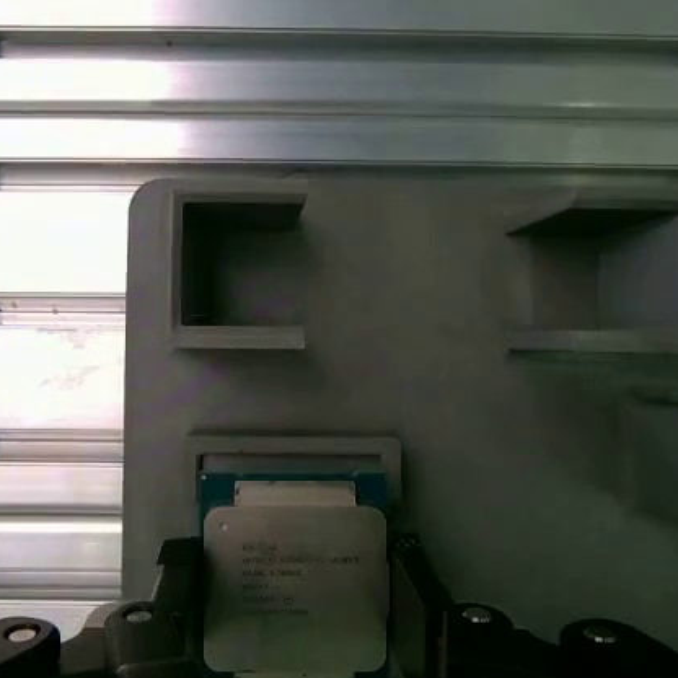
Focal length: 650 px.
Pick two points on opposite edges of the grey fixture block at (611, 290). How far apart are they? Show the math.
Real span ≈ 3.6 cm
Endpoints: (611, 194), (611, 351)
Apparent span = 351 − 194 = 157 px
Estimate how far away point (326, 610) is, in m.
0.146
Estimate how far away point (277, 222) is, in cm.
17.1
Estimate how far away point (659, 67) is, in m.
0.195
